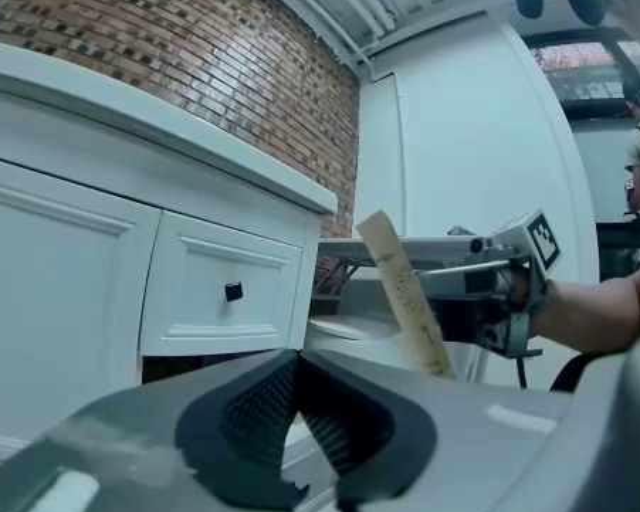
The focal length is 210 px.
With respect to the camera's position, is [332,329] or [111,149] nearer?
[111,149]

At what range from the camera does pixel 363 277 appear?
1.245 metres

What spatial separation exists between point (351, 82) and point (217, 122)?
130.7 cm

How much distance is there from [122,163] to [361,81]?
1986 mm

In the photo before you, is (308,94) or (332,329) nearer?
(332,329)

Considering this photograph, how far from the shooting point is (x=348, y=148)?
1.374m

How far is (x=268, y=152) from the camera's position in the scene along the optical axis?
910mm

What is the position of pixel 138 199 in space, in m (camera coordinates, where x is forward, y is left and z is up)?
(0.227, 0.250, 0.076)

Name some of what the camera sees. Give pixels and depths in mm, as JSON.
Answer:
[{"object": "packet", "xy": [406, 291], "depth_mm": 196}]

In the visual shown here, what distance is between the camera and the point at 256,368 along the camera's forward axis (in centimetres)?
8.9

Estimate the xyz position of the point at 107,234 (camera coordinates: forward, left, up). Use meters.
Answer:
(0.199, 0.277, 0.023)

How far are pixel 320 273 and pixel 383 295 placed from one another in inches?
14.66

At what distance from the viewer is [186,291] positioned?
28.9 cm

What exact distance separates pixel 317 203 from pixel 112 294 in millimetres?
405

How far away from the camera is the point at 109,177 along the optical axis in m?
0.193

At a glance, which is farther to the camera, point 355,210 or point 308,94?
point 355,210

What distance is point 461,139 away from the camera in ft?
3.385

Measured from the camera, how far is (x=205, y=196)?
303 millimetres
